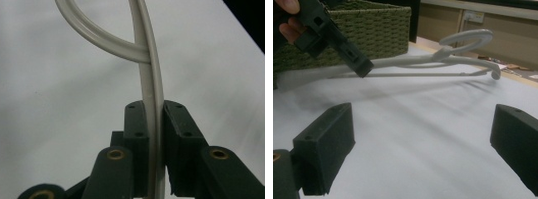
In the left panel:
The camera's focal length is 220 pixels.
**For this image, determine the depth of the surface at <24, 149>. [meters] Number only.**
0.141

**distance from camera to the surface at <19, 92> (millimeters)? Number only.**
155

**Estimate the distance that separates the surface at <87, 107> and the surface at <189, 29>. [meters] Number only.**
0.224

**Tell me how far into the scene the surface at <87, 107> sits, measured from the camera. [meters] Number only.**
0.180

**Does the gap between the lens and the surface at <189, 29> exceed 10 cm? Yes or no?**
yes

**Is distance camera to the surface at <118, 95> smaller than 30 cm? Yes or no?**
yes

